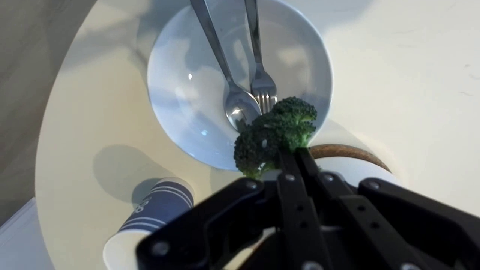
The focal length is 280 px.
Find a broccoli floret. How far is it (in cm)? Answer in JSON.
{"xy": [282, 129], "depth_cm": 16.1}
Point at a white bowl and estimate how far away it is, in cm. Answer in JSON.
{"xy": [187, 83], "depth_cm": 29.6}
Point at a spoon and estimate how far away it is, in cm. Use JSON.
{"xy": [240, 106], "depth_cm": 30.3}
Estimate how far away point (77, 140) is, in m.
0.36
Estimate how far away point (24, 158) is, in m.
1.21
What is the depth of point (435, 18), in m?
0.27
